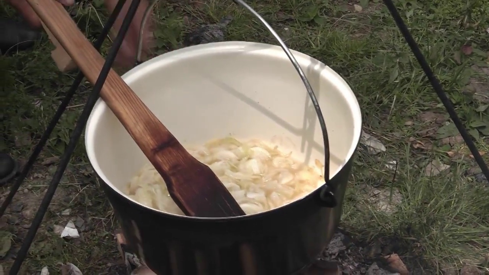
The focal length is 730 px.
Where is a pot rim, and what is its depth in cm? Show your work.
Pixel: (216, 49)
Opposite edges: (86, 123), (350, 88)
Size in the image = sqrt((350 - 86)^2 + (123 - 88)^2) = 266 px
Actual size: about 30.4 cm
Depth = focal length * actual size / size in the image = 730 * 30.4 / 266 = 83.4 cm
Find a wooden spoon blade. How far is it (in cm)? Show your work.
Pixel: (200, 191)
Opposite edges: (157, 169), (242, 215)
Size in the image = sqrt((242 - 157)^2 + (215 - 169)^2) = 97 px
Actual size: about 9.9 cm
Depth = focal length * actual size / size in the image = 730 * 9.9 / 97 = 74.5 cm
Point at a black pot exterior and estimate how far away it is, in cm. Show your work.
Pixel: (232, 236)
Opposite edges: (128, 243), (333, 231)
Size in the image = sqrt((333 - 128)^2 + (243 - 231)^2) = 205 px
Actual size: about 19.5 cm
Depth = focal length * actual size / size in the image = 730 * 19.5 / 205 = 69.4 cm
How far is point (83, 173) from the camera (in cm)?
112.8
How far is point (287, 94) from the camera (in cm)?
89.0
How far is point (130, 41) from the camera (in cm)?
93.4
